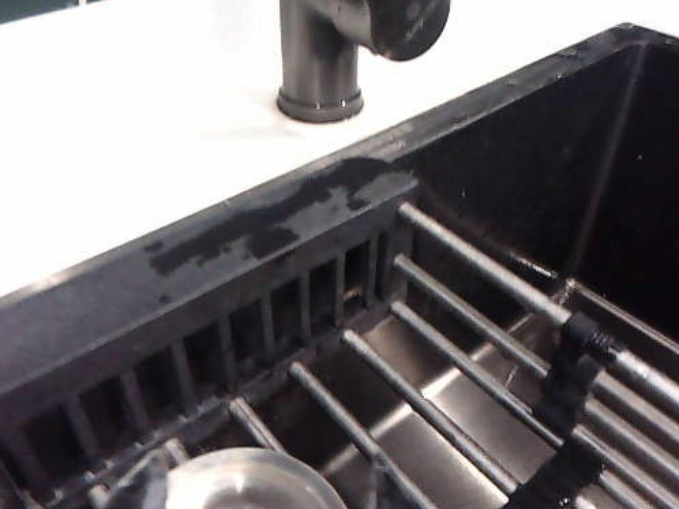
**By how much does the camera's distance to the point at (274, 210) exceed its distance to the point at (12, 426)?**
59 millimeters

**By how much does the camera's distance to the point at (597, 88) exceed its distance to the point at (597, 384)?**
168 millimeters

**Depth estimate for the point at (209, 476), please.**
235 millimeters

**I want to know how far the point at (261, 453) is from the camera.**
244 millimeters

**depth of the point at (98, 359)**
212 millimeters

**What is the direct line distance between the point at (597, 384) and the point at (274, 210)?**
142 millimeters

